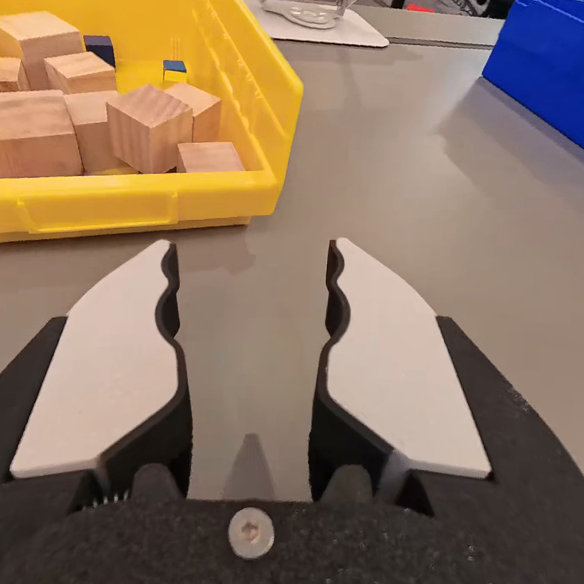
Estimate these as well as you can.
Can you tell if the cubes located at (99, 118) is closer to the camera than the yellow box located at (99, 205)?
No
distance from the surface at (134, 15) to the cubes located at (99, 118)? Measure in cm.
20.4 cm
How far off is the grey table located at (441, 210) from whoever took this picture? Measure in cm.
33.4 cm
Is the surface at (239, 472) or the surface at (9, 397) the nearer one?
The surface at (9, 397)
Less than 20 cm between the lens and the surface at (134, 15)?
No
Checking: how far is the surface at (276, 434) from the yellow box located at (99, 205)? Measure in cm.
14.9 cm
